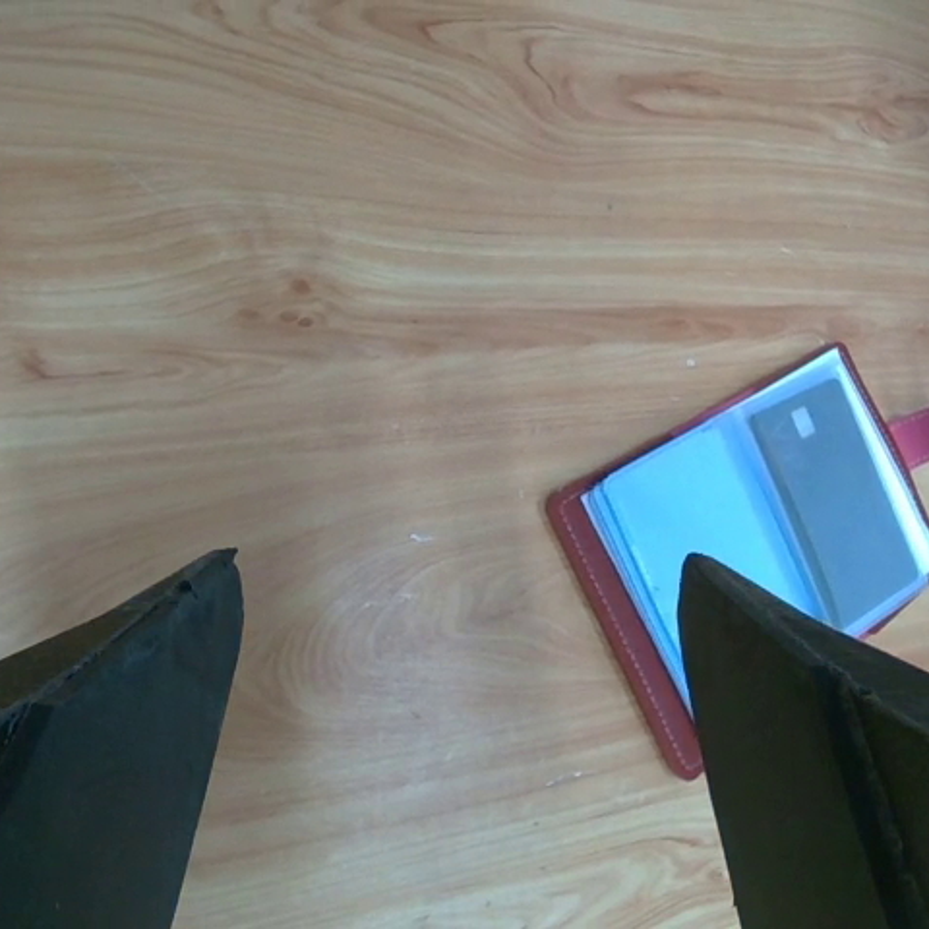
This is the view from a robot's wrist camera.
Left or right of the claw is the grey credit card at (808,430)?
right

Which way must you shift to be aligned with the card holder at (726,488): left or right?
right

